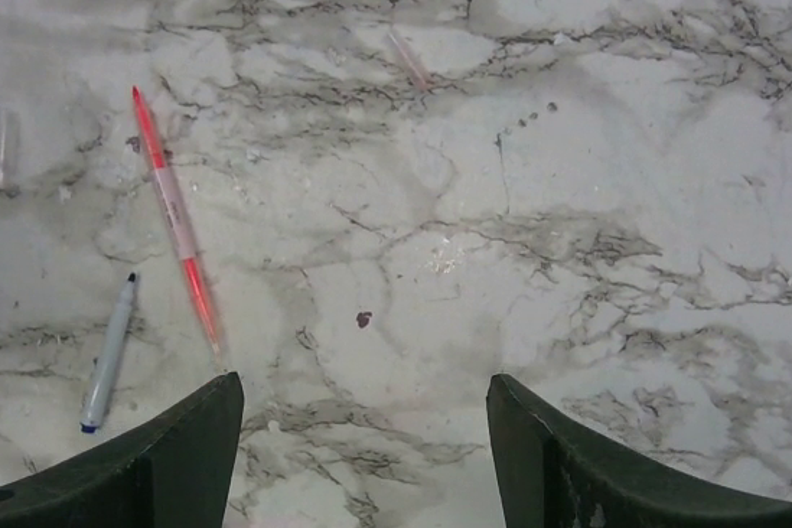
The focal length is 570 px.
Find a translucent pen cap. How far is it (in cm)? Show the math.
Pixel: (3, 120)
Edge pixels: (2, 192), (4, 109)
Span in pixels = sqrt((4 - 2)**2 + (192 - 109)**2) = 83 px
Real span ~ 4.3 cm
Depth = focal length * real span / span in pixels = 570 * 4.3 / 83 = 29.5 cm
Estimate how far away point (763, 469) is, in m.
0.33
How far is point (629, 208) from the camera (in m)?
0.31
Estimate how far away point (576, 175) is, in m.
0.31
